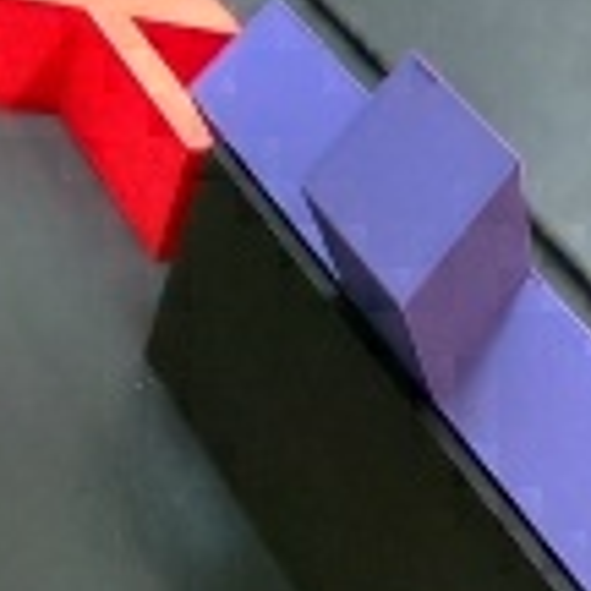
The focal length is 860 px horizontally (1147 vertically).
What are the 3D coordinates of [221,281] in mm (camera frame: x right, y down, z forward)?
(-17, -3, 212)

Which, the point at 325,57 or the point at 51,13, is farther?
the point at 51,13

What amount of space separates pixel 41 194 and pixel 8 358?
60mm

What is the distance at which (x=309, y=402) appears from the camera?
194mm

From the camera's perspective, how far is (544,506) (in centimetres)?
16.2

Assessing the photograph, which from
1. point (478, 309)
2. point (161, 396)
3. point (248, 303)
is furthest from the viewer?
point (161, 396)

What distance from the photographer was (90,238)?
259 millimetres

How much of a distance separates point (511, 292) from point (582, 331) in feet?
0.052

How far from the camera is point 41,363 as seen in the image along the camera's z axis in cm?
21.7

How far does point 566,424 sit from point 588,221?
0.830ft

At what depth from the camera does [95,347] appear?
22.9 cm

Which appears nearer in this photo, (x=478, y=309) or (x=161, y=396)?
(x=478, y=309)

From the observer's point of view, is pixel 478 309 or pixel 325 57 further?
pixel 325 57

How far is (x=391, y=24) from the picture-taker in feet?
1.554

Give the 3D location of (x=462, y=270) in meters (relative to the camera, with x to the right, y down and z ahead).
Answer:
(0.031, -0.003, 0.156)

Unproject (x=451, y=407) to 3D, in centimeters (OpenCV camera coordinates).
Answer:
(3.2, 1.7, 17.5)

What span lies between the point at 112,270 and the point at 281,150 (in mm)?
69

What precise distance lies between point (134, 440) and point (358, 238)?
0.269ft

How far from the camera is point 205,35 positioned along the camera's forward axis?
0.321 meters

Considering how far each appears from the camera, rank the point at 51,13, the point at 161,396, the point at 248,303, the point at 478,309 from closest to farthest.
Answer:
the point at 478,309 → the point at 248,303 → the point at 161,396 → the point at 51,13

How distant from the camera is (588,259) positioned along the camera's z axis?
0.391 meters

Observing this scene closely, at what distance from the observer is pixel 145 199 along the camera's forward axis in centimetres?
26.8

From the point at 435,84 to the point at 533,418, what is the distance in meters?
0.054
